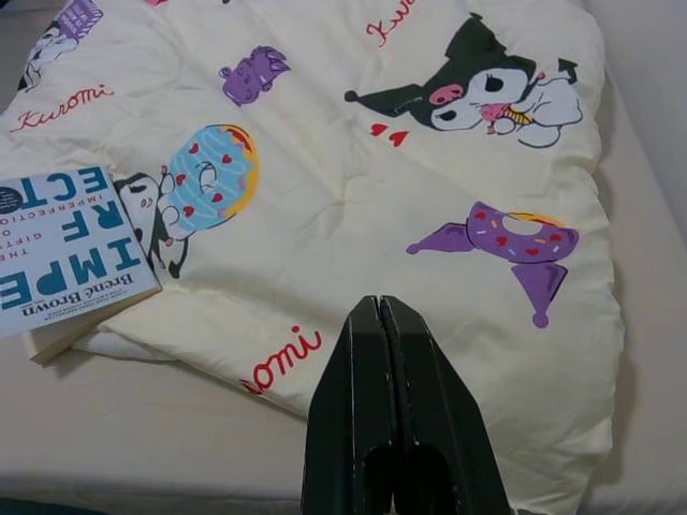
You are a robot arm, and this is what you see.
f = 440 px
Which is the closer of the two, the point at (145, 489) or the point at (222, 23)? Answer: the point at (145, 489)
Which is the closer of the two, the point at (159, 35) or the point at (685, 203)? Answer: the point at (685, 203)
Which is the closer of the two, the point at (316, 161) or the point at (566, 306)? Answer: the point at (566, 306)
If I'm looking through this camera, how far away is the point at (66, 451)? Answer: 40.4 centimetres
